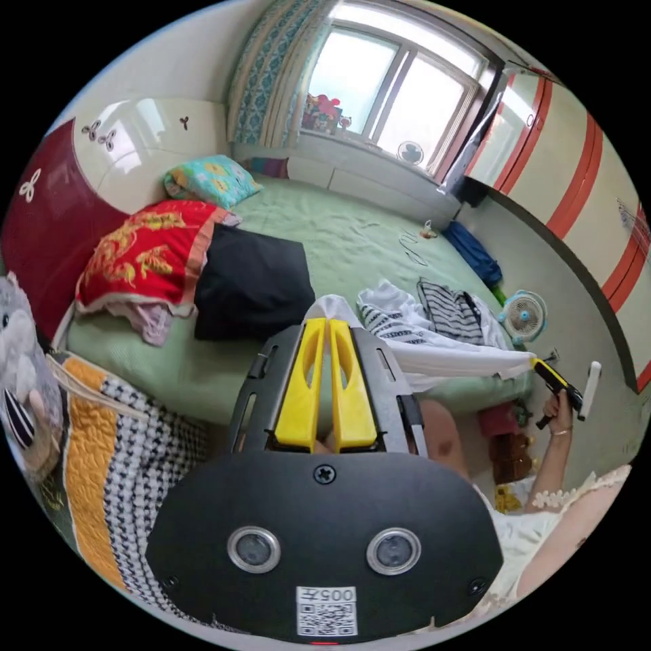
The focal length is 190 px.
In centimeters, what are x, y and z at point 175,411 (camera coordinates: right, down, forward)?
(-37.2, 19.9, 34.7)

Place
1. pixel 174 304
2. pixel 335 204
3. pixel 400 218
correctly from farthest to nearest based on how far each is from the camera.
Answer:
pixel 400 218, pixel 335 204, pixel 174 304

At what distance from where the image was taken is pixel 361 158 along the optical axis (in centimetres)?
126.6

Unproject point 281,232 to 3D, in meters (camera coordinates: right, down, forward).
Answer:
(-0.215, -0.436, 0.787)

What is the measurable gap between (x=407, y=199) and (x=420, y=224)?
28.9 cm

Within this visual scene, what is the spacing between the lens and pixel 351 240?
0.91 metres

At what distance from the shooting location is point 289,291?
0.47 m

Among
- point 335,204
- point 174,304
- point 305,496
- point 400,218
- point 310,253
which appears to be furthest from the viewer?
point 400,218

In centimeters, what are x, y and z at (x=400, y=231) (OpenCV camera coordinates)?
(55.3, -75.0, 129.8)

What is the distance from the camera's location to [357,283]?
69.6cm

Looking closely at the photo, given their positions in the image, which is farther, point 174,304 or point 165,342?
point 174,304

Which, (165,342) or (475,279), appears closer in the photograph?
(165,342)

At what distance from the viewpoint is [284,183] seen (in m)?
1.28

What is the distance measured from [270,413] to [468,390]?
0.77 m

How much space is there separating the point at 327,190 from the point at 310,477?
1897mm

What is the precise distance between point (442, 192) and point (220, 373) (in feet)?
6.67

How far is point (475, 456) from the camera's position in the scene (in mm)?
971

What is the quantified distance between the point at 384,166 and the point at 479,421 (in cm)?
234.9

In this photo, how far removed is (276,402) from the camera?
72 mm

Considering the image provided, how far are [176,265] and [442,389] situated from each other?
91.3cm

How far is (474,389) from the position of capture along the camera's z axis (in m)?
0.58

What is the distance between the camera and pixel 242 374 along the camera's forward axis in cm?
40.9

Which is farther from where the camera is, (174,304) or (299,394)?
(174,304)
